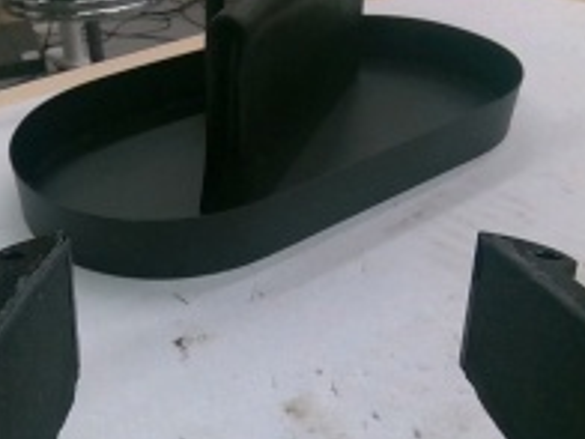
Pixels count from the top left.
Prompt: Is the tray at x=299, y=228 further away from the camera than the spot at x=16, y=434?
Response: yes

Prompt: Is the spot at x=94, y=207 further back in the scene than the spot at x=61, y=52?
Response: no

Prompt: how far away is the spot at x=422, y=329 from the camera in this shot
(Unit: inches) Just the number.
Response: 9.8

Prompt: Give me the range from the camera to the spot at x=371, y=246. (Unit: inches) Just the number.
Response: 11.5

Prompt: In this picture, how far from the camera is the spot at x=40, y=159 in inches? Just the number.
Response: 13.0

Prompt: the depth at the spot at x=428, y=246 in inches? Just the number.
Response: 11.5

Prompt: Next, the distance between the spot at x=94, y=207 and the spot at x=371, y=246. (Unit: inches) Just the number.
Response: 5.3

